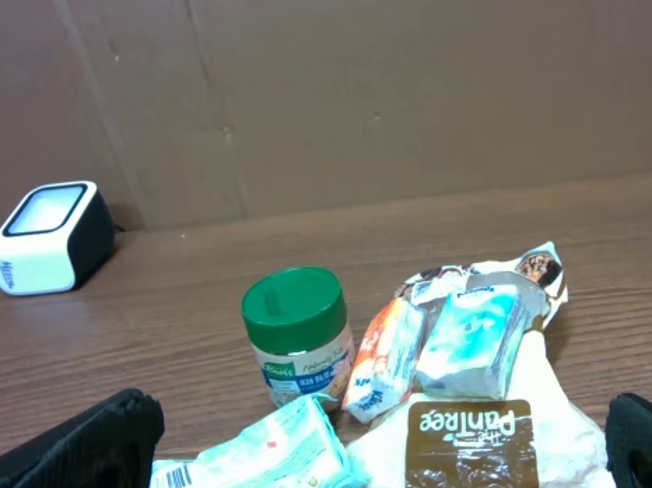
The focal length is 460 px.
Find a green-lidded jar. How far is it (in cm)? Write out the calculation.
Position in the image: (293, 302)
Edge pixels: (286, 271), (310, 391)
Size in the image = sqrt((310 - 286)**2 + (391 - 271)**2) = 122 px
Real size ~ 8.2 cm
Depth = focal length * real size / size in the image = 460 * 8.2 / 122 = 30.9 cm
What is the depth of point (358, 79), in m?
0.551
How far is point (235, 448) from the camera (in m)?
0.266
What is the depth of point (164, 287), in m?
0.484
